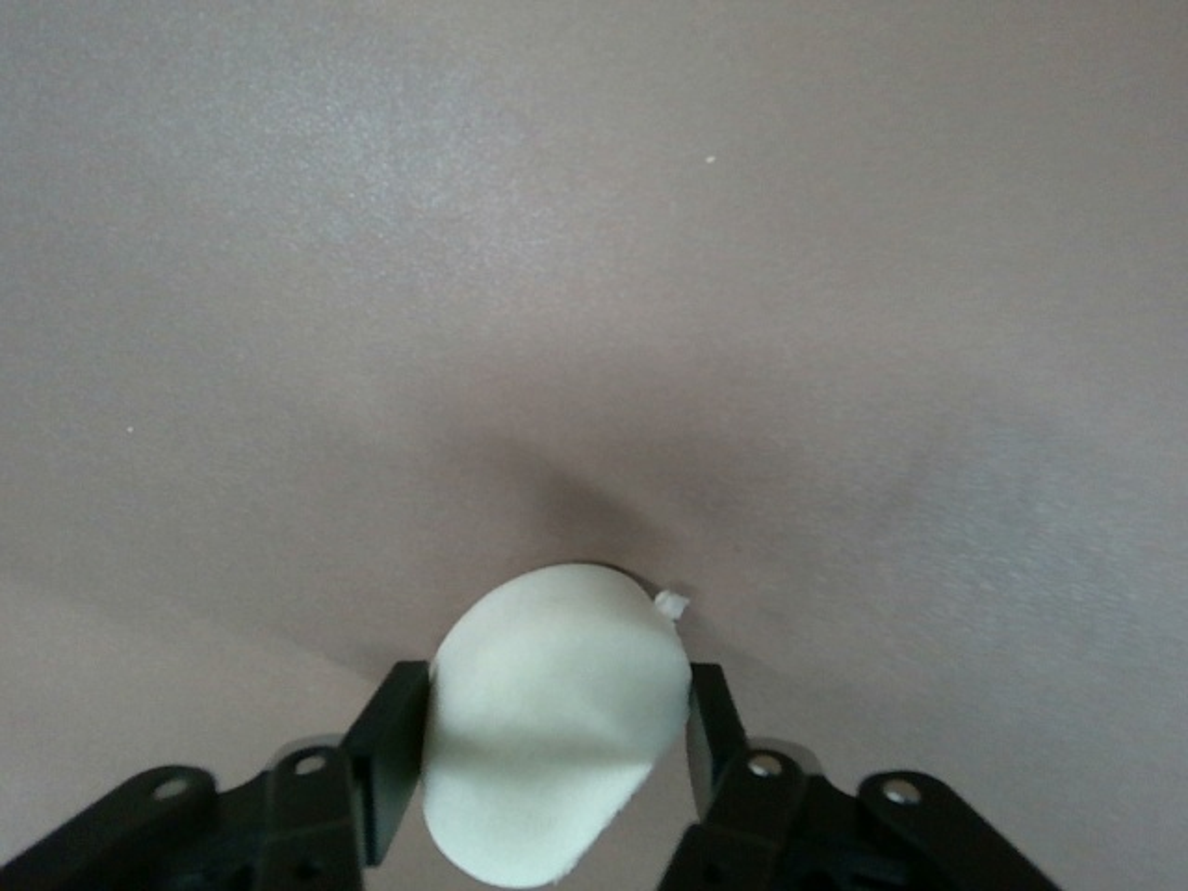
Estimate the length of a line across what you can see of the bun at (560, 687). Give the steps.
Real span ≈ 6.6 cm
Edges: (436, 845), (641, 586)
Apparent span = √((641 - 436)² + (845 - 586)²) = 330 px
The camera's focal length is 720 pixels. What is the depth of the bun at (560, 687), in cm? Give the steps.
Distance from the camera = focal length × real span / apparent span = 720 × 6.6 / 330 = 14.4 cm
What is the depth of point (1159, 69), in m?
0.145
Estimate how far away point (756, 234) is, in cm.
15.2
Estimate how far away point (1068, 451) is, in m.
0.159
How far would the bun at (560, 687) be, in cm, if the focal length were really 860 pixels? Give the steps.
Distance from the camera = focal length × real span / apparent span = 860 × 6.6 / 330 = 17.2 cm
